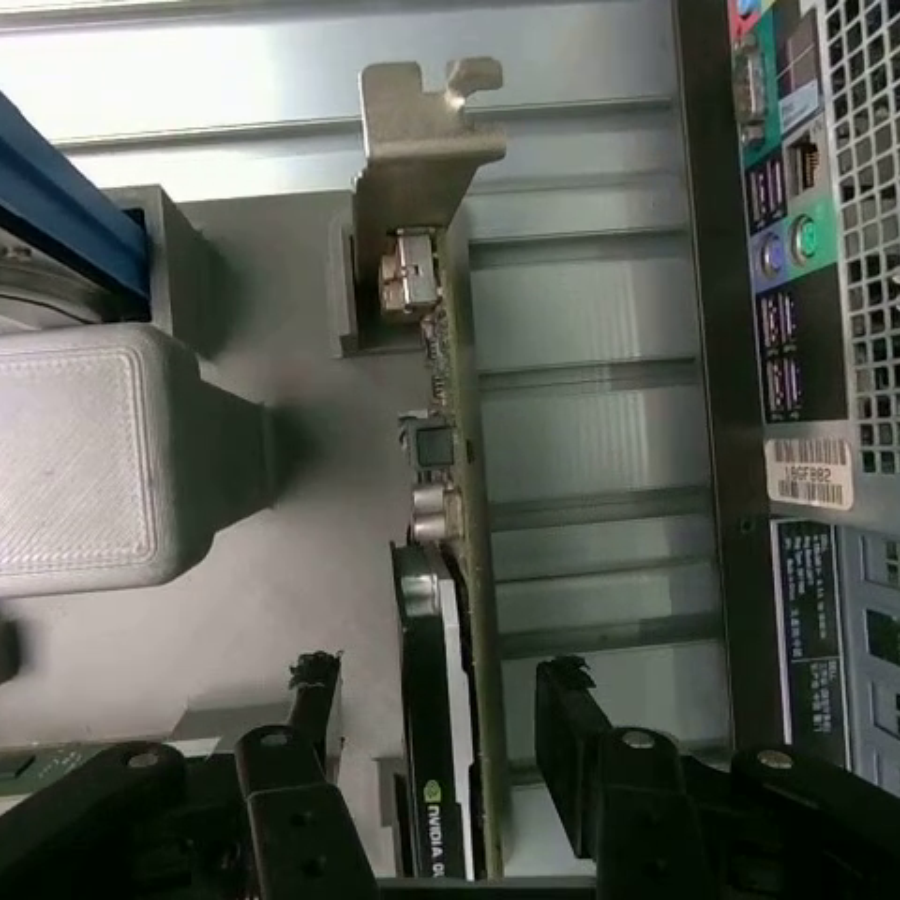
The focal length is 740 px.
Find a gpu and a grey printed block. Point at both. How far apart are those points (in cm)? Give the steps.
Gpu: pixel (449, 544), depth ≈ 15.1 cm
Grey printed block: pixel (47, 460), depth ≈ 7.7 cm
Offset across the image ≈ 5.0 cm
Depth offset = 15.1 − 7.7 = 7.4 cm
Distance = √(offset across the image² + depth offset²) = √(5.0² + 7.4²) = 8.9 cm
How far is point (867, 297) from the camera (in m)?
0.16
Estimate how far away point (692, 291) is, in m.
0.22
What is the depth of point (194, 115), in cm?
22.0
